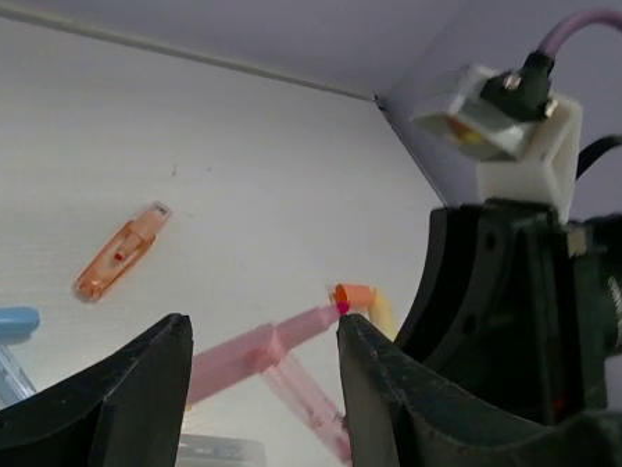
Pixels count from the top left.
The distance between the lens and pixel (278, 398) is 425 millimetres.
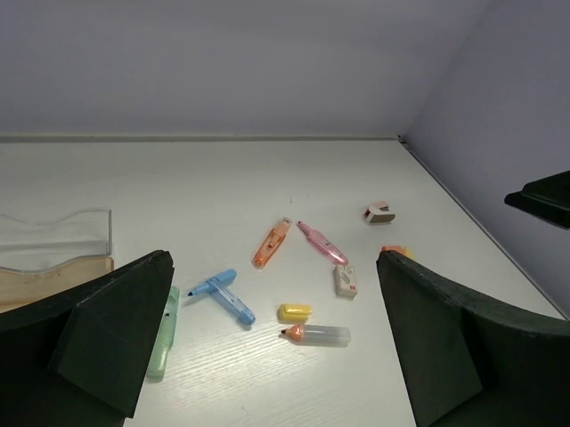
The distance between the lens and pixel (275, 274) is 546 millimetres.
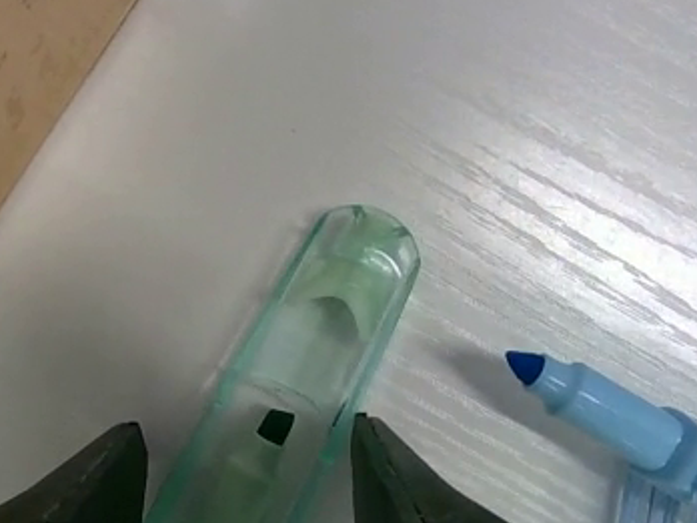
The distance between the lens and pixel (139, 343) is 147 millimetres.
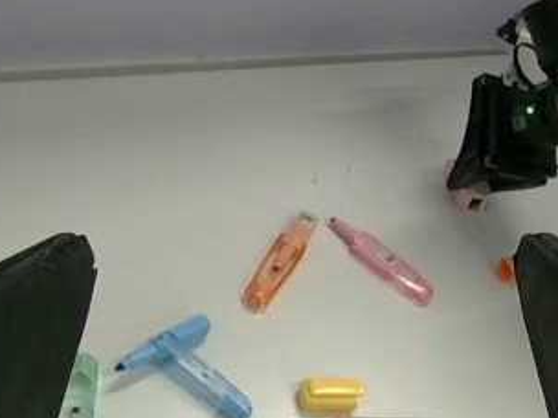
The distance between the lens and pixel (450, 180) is 716 millimetres.
